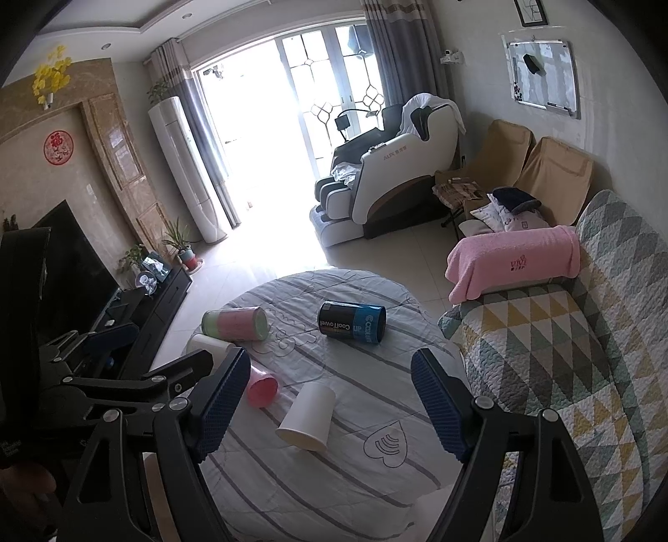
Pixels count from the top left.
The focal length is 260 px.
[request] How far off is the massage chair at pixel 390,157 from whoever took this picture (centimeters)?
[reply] ~156 cm
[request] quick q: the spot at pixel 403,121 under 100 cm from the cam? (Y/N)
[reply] N
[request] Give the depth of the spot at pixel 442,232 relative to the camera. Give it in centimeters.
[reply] ~188 cm
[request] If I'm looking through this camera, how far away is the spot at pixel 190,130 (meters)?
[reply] ~2.01 m
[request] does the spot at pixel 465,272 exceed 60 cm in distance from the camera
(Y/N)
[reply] Y
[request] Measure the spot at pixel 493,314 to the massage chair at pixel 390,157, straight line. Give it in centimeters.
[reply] ~126 cm
